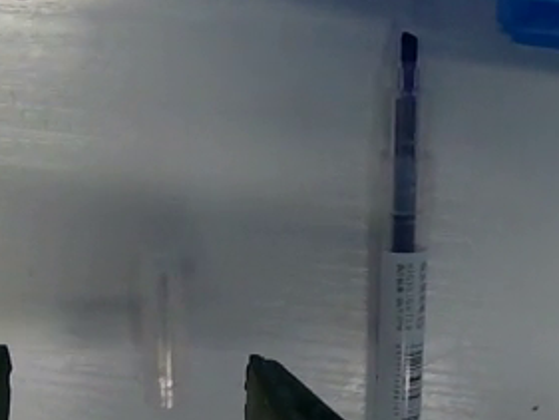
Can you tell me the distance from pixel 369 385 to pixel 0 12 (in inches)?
4.63

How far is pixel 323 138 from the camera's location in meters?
0.17

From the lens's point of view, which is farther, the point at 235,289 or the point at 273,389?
the point at 235,289

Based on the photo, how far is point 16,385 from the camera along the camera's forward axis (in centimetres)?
17.4

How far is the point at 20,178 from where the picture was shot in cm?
16.4

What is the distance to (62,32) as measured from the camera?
159 millimetres

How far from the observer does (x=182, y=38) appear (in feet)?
0.54

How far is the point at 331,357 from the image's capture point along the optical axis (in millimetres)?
185

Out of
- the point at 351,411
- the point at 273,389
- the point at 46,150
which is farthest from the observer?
the point at 351,411

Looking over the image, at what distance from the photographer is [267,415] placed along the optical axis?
0.11 meters

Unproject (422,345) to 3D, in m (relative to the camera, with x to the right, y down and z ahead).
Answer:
(0.033, 0.032, 0.189)

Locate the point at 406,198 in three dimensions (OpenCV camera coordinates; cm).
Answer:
(2.7, -0.2, 18.0)

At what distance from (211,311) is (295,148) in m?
0.04

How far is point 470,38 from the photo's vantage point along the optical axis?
175mm

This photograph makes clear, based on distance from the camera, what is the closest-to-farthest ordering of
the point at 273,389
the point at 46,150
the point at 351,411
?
the point at 273,389 < the point at 46,150 < the point at 351,411

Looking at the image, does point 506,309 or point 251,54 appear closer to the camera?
point 251,54

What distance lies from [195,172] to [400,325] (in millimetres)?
60

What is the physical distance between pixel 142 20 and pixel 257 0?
0.078 feet

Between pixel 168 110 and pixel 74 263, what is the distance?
0.04 meters

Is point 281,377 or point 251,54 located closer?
point 281,377

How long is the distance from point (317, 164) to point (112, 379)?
6.8cm

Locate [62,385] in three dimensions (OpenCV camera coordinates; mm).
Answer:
(-51, 41, 176)

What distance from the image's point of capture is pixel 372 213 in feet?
0.59
